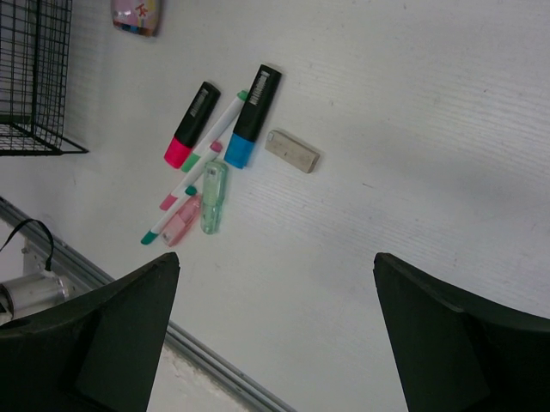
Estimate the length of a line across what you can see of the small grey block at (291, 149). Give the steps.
Real span ≈ 2.4 cm
Edge pixels: (285, 161), (298, 139)
Span in pixels = sqrt((298 - 285)^2 + (161 - 139)^2) = 26 px
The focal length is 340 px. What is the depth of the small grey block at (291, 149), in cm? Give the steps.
Depth = focal length * real span / span in pixels = 340 * 2.4 / 26 = 31.4 cm
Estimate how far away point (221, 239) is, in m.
0.396
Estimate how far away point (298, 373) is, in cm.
37.2
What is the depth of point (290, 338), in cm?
37.1
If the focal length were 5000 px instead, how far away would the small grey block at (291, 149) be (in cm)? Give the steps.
Depth = focal length * real span / span in pixels = 5000 * 2.4 / 26 = 461.5 cm
